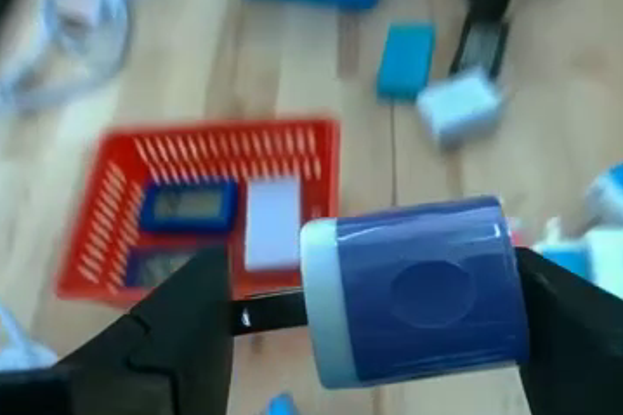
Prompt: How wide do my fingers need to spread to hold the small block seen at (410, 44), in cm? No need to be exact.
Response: Approximately 3 centimeters

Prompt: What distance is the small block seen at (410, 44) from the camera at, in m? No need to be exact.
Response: Approximately 0.42 meters

